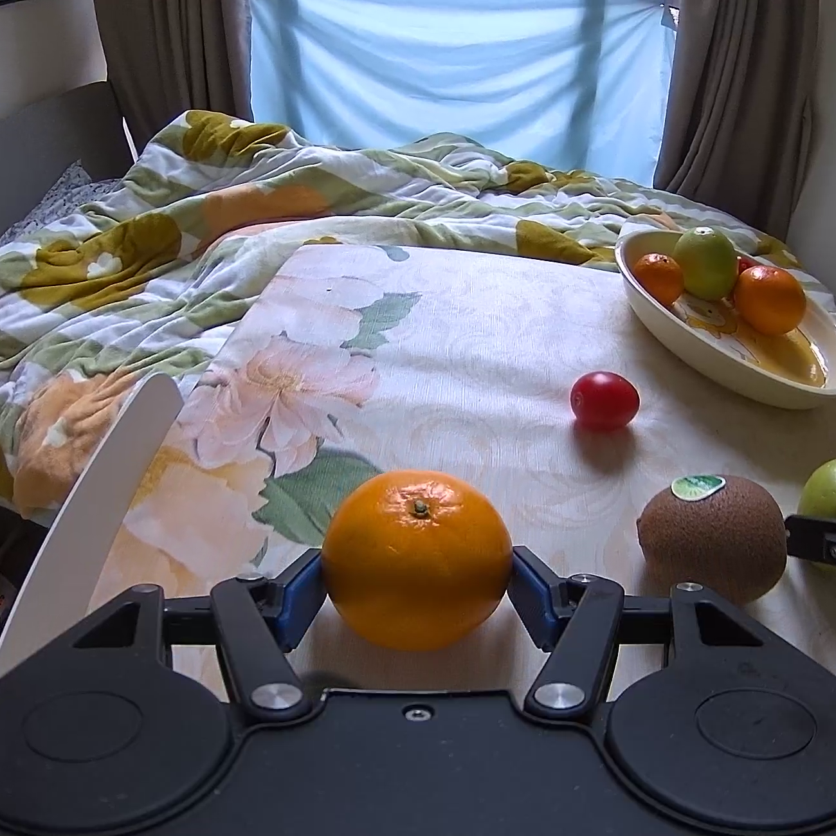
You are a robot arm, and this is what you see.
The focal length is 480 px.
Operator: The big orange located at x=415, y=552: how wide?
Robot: roughly 5.2 centimetres
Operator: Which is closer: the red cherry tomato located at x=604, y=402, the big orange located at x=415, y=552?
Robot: the big orange
